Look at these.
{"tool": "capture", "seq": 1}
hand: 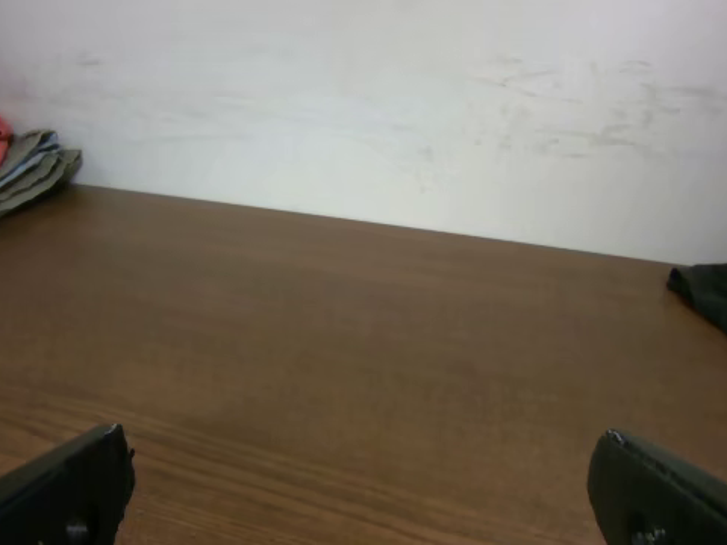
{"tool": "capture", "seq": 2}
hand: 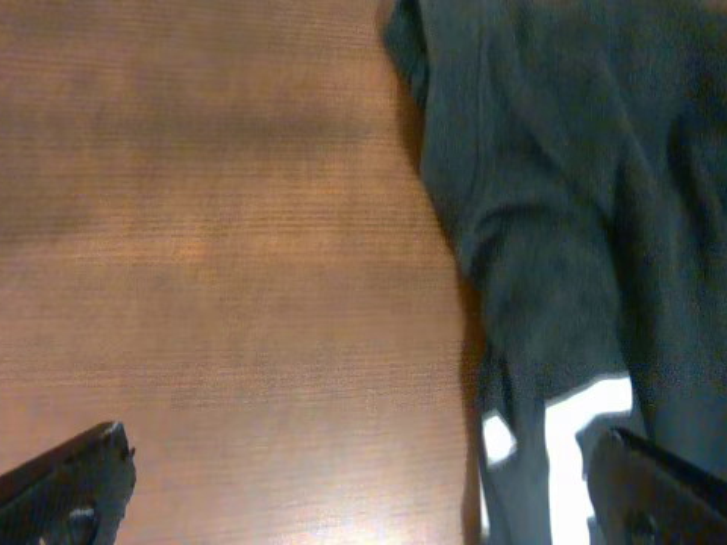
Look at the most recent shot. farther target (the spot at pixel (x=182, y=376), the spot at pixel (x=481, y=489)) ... spot at pixel (x=481, y=489)
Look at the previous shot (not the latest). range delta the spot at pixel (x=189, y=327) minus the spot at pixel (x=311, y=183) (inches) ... -9
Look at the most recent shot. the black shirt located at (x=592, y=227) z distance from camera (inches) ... 8
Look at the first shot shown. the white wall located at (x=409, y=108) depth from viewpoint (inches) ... 23
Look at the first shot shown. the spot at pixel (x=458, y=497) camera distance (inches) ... 11
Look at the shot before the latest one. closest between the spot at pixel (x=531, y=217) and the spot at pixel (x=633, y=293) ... spot at pixel (x=633, y=293)
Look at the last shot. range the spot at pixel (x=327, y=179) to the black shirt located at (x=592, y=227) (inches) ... 4
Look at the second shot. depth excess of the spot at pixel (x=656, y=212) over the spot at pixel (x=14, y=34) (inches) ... 2
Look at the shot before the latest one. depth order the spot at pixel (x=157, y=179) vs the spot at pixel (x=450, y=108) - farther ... spot at pixel (x=157, y=179)
